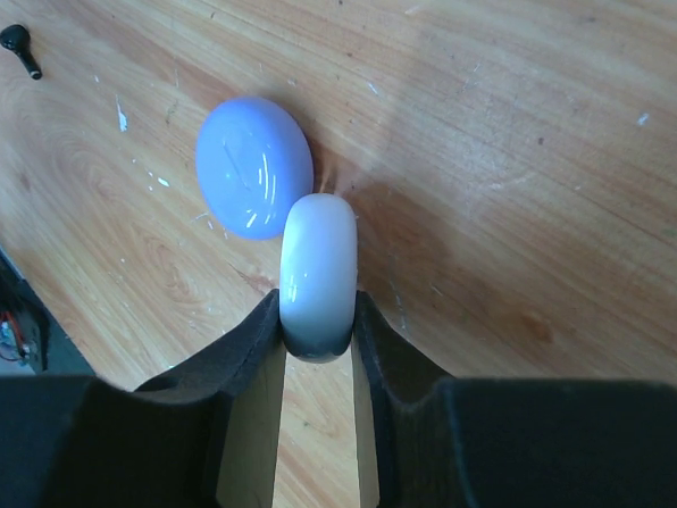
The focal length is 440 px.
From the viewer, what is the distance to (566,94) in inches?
3.90

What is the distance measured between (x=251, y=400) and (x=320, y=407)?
10.9 centimetres

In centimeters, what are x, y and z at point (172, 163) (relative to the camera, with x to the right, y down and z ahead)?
(-7.8, -4.2, 20.5)

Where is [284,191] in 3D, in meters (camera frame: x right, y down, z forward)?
(-0.017, -0.020, 0.139)

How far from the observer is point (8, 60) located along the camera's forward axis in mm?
292

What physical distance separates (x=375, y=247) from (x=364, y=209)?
13 millimetres

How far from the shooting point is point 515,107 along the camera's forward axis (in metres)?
0.106

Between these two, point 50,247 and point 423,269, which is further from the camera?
point 50,247

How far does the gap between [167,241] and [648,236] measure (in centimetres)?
20.3

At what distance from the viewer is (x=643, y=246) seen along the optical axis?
98 mm

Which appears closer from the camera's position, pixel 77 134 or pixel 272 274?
pixel 272 274

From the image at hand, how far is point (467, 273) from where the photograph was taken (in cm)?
12.7

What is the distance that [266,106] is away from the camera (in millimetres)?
140

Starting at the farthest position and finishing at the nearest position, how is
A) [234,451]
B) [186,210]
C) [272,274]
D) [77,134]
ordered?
1. [77,134]
2. [186,210]
3. [272,274]
4. [234,451]

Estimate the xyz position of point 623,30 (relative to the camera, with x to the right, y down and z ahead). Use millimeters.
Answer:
(59, -46, 89)

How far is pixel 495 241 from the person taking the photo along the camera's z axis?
4.69 inches

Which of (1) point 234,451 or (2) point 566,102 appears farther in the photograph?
(2) point 566,102

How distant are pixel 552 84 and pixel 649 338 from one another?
6.3 cm

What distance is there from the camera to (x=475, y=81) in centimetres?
11.0

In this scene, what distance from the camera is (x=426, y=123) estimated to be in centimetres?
12.2

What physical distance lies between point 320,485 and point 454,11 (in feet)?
0.638

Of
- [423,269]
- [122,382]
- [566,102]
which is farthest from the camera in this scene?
[122,382]

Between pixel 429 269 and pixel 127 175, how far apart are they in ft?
0.585
